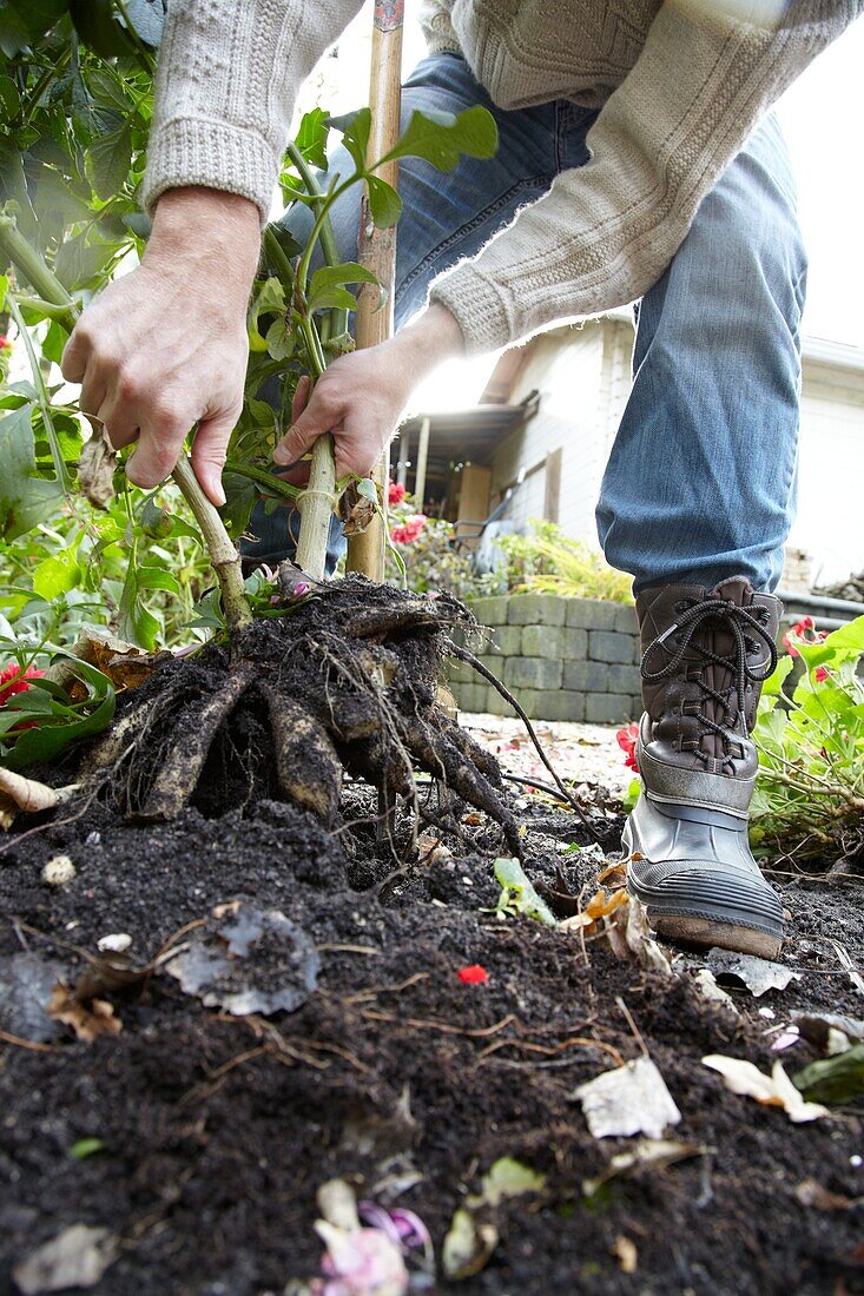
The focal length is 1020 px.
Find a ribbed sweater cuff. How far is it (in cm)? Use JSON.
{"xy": [209, 160], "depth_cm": 62.6}
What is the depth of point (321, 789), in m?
0.612
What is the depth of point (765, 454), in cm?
88.7
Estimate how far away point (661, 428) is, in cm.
89.0
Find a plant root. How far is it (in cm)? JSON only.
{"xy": [305, 713], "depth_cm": 64.4}
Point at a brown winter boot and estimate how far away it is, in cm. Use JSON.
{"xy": [701, 766], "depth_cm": 83.6}
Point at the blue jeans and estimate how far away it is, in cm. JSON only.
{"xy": [684, 337], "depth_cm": 87.6}
